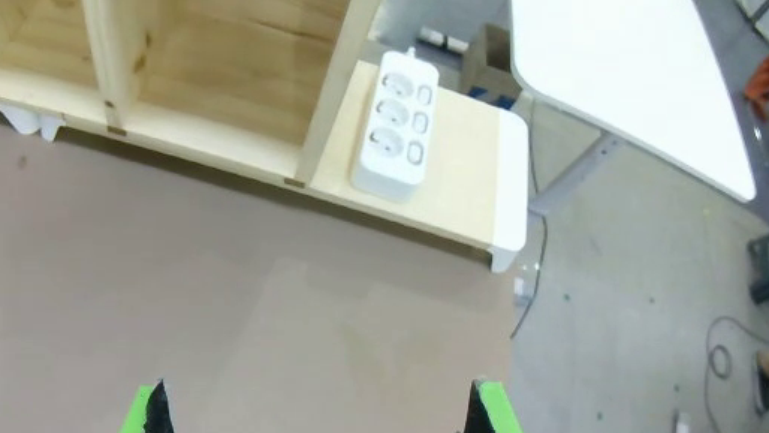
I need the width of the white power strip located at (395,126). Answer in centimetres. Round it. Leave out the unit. 7
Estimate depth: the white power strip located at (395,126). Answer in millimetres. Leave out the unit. 554
